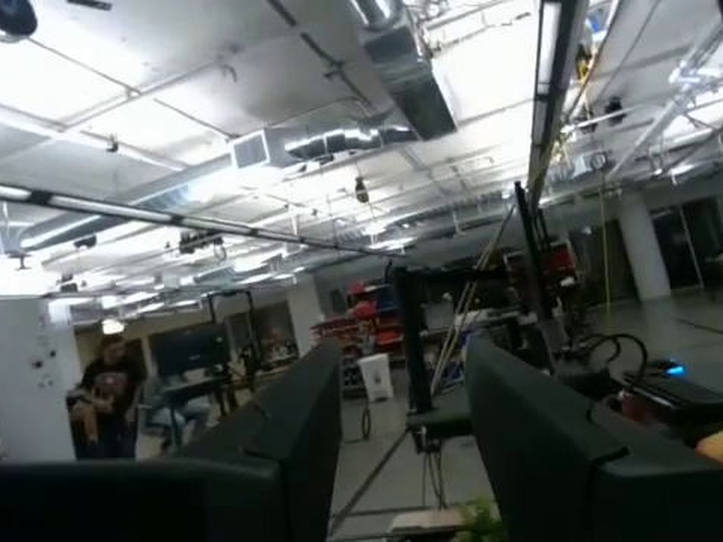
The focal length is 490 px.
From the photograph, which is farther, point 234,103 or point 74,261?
point 74,261

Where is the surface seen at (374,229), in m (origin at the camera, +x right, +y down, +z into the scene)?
(0.134, -0.438, 5.192)

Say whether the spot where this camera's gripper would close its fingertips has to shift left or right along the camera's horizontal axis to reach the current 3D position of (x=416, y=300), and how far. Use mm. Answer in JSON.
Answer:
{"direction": "right", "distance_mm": 130}

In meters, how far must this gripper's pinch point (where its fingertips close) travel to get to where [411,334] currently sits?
1.144

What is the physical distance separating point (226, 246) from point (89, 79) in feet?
8.026

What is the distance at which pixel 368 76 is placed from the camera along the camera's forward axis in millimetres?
3377

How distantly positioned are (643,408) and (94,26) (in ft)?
9.475

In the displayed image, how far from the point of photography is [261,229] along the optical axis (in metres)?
5.106

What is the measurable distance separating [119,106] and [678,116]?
480.9 centimetres

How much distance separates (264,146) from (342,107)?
2.162 ft

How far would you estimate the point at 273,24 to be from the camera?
274.1 centimetres

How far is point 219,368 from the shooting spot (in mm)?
4396

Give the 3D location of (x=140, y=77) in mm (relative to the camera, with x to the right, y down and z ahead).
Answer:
(-1318, -1155, 2903)

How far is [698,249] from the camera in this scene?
452.5cm

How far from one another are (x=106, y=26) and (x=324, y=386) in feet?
9.923

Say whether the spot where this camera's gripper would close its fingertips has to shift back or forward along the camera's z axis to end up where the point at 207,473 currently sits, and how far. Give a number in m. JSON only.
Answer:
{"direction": "back", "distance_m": 0.074}

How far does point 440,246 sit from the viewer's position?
203.39 inches

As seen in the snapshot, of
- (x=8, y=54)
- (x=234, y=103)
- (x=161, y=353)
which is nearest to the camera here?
(x=8, y=54)

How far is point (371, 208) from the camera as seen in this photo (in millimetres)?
5218

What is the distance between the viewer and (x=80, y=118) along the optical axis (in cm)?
312.0

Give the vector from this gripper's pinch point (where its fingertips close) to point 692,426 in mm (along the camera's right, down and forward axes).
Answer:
(630, 282, 823)

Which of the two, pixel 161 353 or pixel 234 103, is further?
pixel 161 353

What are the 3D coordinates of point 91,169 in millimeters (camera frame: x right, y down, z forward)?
(-2065, -776, 3705)

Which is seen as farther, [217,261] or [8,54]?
[217,261]

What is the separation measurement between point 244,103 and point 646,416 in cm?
310.4

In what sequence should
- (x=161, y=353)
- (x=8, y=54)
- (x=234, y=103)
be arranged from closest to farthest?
(x=8, y=54) → (x=234, y=103) → (x=161, y=353)

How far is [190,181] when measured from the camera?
398.3cm
